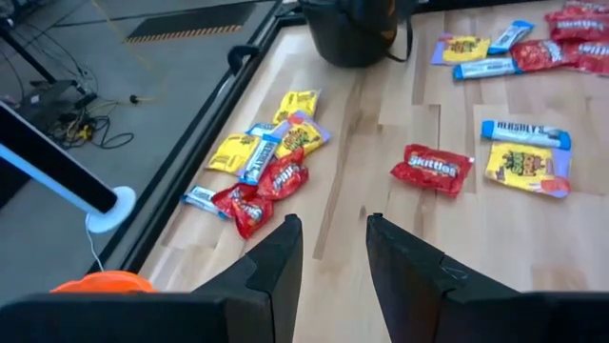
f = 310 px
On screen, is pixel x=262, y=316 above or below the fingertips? below
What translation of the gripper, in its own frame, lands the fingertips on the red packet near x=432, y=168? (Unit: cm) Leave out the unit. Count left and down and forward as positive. (-14.3, 6.7, 26.3)
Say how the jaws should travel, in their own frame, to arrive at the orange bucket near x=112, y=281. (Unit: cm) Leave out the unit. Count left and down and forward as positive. (17.0, 11.2, 10.8)
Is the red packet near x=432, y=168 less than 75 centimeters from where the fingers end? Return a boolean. true
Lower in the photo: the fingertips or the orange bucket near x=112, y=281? the orange bucket near x=112, y=281
